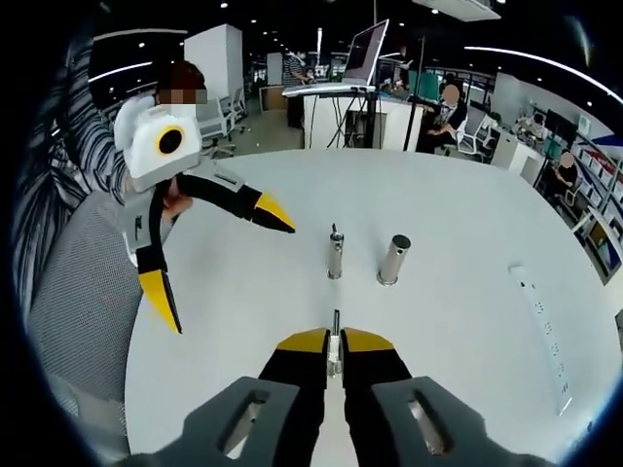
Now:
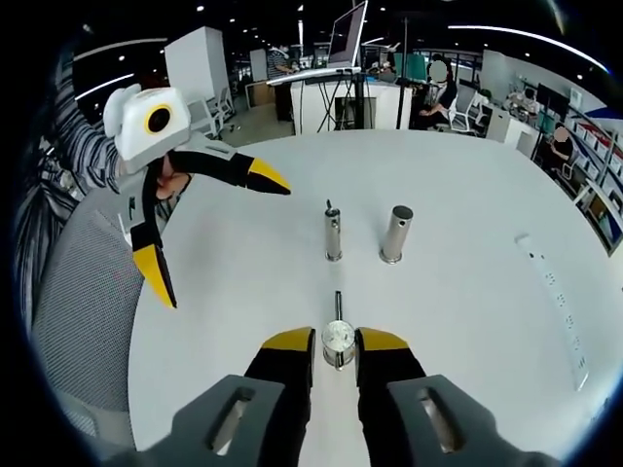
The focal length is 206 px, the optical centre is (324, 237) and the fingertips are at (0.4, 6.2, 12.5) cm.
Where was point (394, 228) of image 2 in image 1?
[392, 255]
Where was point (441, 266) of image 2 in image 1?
[435, 291]
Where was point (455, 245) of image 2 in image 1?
[449, 272]
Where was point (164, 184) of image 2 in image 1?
[170, 205]
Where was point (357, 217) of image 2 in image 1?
[359, 238]
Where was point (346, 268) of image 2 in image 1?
[344, 287]
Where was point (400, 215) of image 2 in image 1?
[399, 244]
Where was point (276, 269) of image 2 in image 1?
[280, 283]
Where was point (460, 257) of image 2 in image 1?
[454, 283]
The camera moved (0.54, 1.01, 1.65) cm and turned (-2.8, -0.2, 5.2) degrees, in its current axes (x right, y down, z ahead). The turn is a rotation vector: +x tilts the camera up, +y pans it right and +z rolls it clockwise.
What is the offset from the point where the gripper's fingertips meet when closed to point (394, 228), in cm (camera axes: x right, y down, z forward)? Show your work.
Match in image 1: (392, 255)
Lens distortion: too large to triangulate
Estimated depth ≈ 18.1 cm
Right of the camera ≈ 6.4 cm
Down from the camera ≈ -0.9 cm
Offset = (right, down, depth) − fingertips = (6.4, -0.9, 18.1) − (0.4, 6.2, 12.5) = (6.0, -7.1, 5.6) cm
If I closed now, would that point be between the fingertips? no
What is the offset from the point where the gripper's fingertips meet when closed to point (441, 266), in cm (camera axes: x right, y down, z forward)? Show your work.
Match in image 1: (435, 291)
Lens distortion: too large to triangulate
Estimated depth ≈ 20.6 cm
Right of the camera ≈ 13.3 cm
Down from the camera ≈ 3.2 cm
Offset = (right, down, depth) − fingertips = (13.3, 3.2, 20.6) − (0.4, 6.2, 12.5) = (12.9, -3.0, 8.1) cm
If I closed now, would that point be between the fingertips? no
